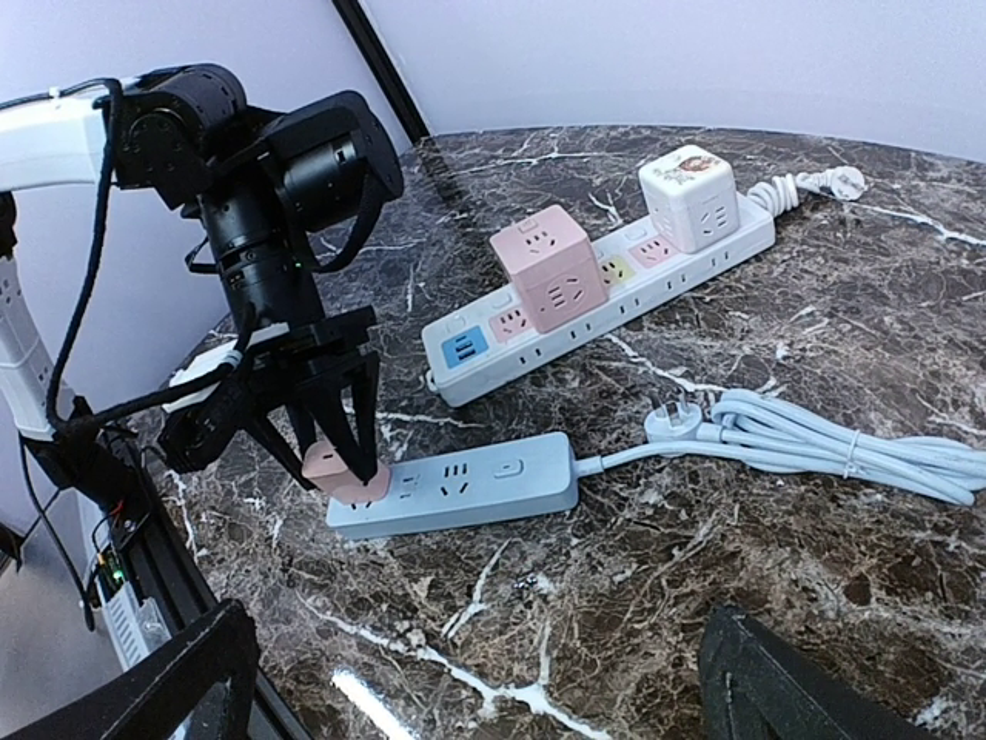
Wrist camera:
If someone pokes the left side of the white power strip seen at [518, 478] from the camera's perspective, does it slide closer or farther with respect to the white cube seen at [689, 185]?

Closer.

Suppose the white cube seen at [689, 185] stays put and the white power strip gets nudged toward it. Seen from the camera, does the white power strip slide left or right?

Right.

